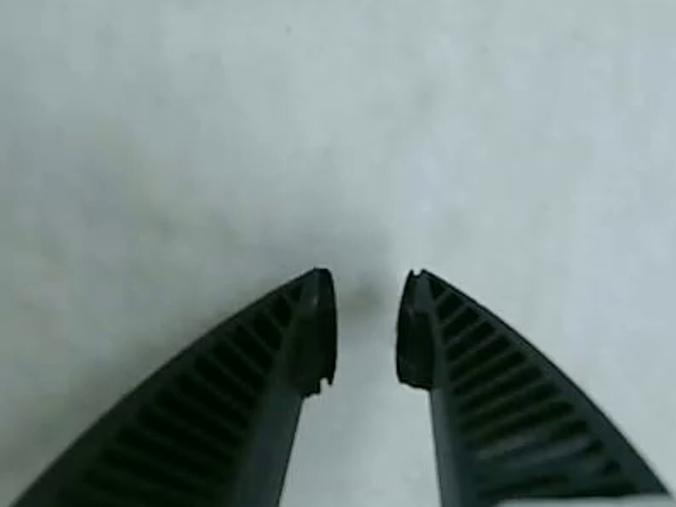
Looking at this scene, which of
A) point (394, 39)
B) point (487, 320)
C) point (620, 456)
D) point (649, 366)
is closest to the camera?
point (620, 456)

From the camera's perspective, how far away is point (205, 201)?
0.438 ft

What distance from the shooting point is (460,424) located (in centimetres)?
9.6

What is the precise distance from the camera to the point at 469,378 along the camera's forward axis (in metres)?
0.103

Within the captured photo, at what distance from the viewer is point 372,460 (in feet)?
0.493

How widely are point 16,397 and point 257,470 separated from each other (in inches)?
2.10

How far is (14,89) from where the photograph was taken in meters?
0.122

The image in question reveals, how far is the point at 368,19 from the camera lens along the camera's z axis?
0.450 ft

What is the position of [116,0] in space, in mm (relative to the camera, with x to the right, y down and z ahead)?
(-36, -41, 125)

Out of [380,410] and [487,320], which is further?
[380,410]

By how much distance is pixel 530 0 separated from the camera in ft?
0.479

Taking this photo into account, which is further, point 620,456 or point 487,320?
point 487,320

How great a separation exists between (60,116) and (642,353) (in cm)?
12.5

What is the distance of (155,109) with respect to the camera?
0.129 metres

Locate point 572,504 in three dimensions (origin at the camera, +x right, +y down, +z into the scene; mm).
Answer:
(24, 25, 79)

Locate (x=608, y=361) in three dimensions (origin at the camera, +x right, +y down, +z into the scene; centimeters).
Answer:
(5.7, 2.3, 16.4)

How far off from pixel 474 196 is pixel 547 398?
58 millimetres

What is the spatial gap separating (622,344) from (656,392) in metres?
0.014

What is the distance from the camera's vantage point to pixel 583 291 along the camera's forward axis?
159 mm

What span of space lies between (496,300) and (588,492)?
7.1 cm

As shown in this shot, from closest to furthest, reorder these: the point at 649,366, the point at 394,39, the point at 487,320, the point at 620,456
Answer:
the point at 620,456 → the point at 487,320 → the point at 394,39 → the point at 649,366

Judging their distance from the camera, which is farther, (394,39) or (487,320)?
(394,39)

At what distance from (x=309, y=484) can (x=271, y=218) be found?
50mm
